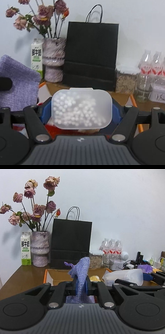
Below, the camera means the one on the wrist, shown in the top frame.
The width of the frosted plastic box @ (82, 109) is 5.6 centimeters.
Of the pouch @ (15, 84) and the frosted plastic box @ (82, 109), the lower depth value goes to the frosted plastic box.
